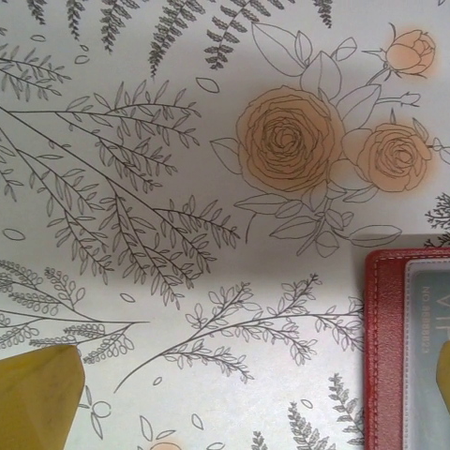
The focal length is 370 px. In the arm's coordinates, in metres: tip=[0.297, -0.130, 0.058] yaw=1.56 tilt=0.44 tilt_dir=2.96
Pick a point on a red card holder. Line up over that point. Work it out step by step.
Red card holder: at (384, 264)
Where the gripper would land: (252, 314)
Gap right in the image ~ 0.048 m
Gap up in the image ~ 0.019 m
Image right, in the arm's axes = (cos(yaw), sin(yaw)) = (cos(1.56), sin(1.56)) = (0.011, 1.000)
Image up, in the arm's axes = (-sin(yaw), cos(yaw)) = (-1.000, 0.011)
Move = gap right * image right + gap up * image up = 0.048 * (0.011, 1.000) + 0.019 * (-1.000, 0.011) = (-0.018, 0.048) m
Goal = tip + move = (0.297, -0.130) + (-0.018, 0.048) = (0.279, -0.082) m
Distance to move = sqrt((-0.018)**2 + 0.048**2) = 0.051 m
Lined up already (within 0.02 m)? 0.051 >= 0.02, so no
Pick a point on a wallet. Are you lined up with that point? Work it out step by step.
Wallet: at (432, 295)
Where the gripper would land: (252, 314)
Gap right in the image ~ 0.065 m
Gap up in the image ~ 0.007 m
Image right, in the arm's axes = (cos(yaw), sin(yaw)) = (cos(1.56), sin(1.56)) = (0.011, 1.000)
Image up, in the arm's axes = (-sin(yaw), cos(yaw)) = (-1.000, 0.011)
Move = gap right * image right + gap up * image up = 0.065 * (0.011, 1.000) + 0.007 * (-1.000, 0.011) = (-0.006, 0.065) m
Goal = tip + move = (0.297, -0.130) + (-0.006, 0.065) = (0.291, -0.065) m
Distance to move = sqrt((-0.006)**2 + 0.065**2) = 0.065 m
Lined up (within 0.02 m)? 0.065 >= 0.02, so no
